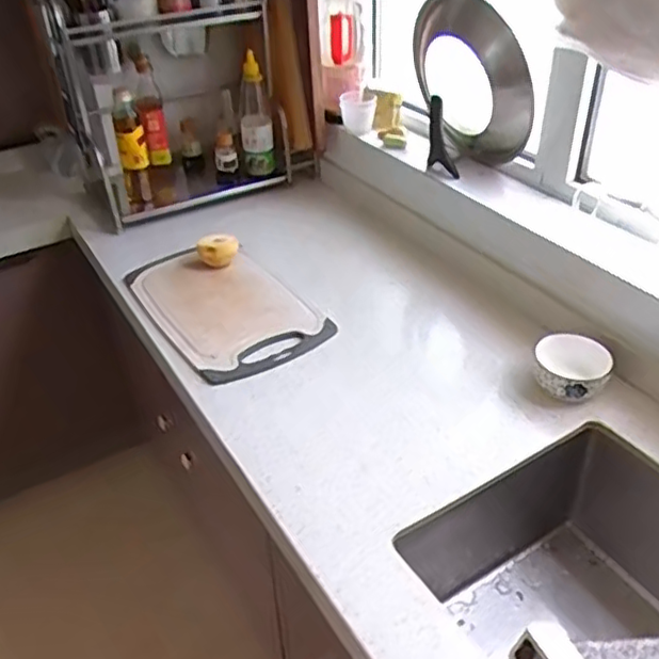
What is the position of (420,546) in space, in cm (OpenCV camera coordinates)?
(11.1, 26.5, 82.4)

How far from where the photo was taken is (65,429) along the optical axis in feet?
4.892

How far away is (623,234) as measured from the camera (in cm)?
97.2

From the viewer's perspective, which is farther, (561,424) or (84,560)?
(84,560)

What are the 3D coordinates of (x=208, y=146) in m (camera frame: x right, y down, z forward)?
(-0.300, -0.453, 1.674)

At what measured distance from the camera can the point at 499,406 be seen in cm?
93.9

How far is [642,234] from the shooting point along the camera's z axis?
94.4cm

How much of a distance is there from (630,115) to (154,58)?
101.3cm

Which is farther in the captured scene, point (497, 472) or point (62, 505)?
point (62, 505)

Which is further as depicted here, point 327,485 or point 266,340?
point 266,340

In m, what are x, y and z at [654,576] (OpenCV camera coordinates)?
(0.464, 0.353, 0.964)

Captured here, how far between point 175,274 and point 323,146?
48.6cm

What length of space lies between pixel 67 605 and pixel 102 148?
44.51 inches

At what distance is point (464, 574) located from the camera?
0.934m

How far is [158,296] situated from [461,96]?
622 millimetres

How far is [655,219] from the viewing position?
0.936 meters

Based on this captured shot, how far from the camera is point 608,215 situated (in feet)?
3.165

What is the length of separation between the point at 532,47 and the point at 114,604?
1587 mm

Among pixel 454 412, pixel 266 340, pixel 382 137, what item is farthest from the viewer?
pixel 382 137

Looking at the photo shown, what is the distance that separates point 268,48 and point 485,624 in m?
1.160

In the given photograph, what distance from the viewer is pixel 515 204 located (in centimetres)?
119.5

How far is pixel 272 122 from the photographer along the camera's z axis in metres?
1.454

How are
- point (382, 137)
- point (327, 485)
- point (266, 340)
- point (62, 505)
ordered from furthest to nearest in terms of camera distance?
point (62, 505), point (382, 137), point (266, 340), point (327, 485)
